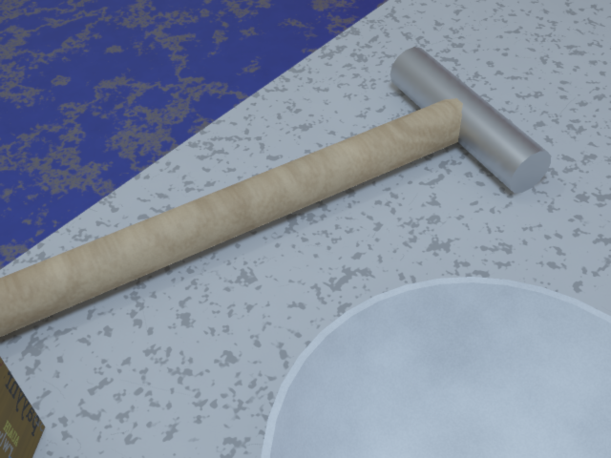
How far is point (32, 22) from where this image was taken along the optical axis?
1.943 metres

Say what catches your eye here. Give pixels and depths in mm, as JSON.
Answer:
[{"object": "hammer", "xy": [284, 192], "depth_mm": 360}]

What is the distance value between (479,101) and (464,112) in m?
0.011

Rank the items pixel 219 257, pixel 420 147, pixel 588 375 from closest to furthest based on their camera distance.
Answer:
pixel 588 375 → pixel 219 257 → pixel 420 147

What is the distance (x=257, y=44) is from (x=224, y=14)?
0.172 m

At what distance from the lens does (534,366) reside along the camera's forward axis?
29.3 cm

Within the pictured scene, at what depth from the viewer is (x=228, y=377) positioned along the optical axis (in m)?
0.315

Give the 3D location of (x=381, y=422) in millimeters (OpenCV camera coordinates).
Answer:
(30, 77, 289)

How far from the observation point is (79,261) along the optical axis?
0.330 meters

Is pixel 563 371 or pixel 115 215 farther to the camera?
pixel 115 215

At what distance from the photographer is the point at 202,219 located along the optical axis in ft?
1.138

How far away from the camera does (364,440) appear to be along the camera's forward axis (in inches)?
11.14

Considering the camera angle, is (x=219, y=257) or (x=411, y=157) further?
(x=411, y=157)

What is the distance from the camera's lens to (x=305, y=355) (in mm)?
272

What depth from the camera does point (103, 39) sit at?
1.872 m

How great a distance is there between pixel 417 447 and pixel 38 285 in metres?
0.178

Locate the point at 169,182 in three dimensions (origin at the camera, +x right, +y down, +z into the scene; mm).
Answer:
(-75, -25, 399)

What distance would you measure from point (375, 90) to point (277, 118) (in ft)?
0.214
